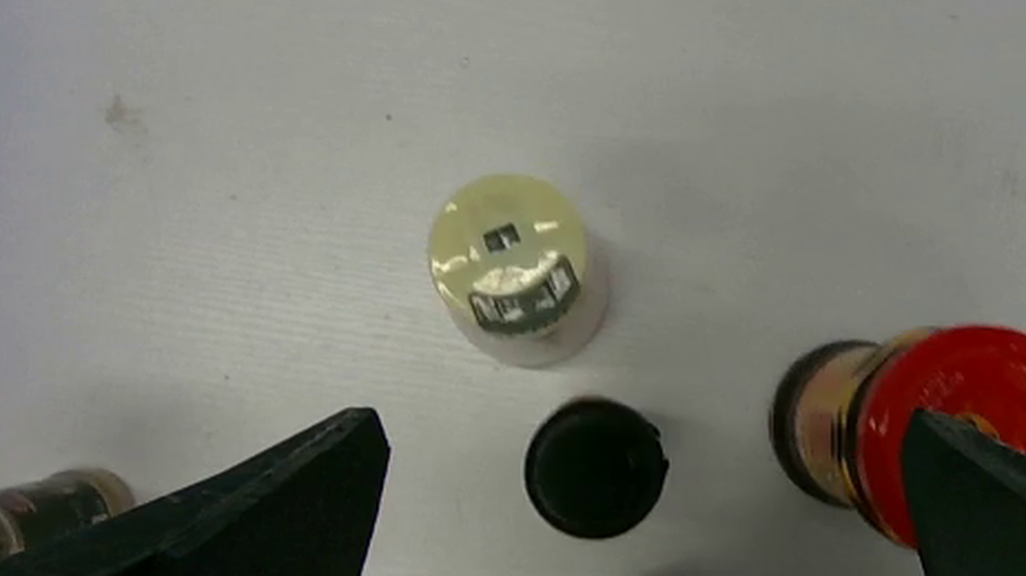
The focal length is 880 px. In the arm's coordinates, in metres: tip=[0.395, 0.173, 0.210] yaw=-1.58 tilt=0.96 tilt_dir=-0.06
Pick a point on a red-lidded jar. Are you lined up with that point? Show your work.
Red-lidded jar: at (849, 397)
Going straight down, the gripper lands at: (619, 412)
Gap right in the picture: about 0.064 m
Gap up in the picture: about 0.004 m
Picture right, in the arm's axes = (cos(yaw), sin(yaw)) = (cos(-1.58), sin(-1.58)) = (-0.009, -1.000)
Picture up, in the arm's axes = (-sin(yaw), cos(yaw)) = (1.000, -0.009)
Move = gap right * picture right + gap up * picture up = 0.064 * (-0.009, -1.000) + 0.004 * (1.000, -0.009) = (0.003, -0.064) m
Target = tip + move = (0.395, 0.173) + (0.003, -0.064) = (0.398, 0.109) m
Length of the move = sqrt(0.003^2 + (-0.064)^2) = 0.064 m
Lined up (within 0.02 m)? 0.064 >= 0.02, so no
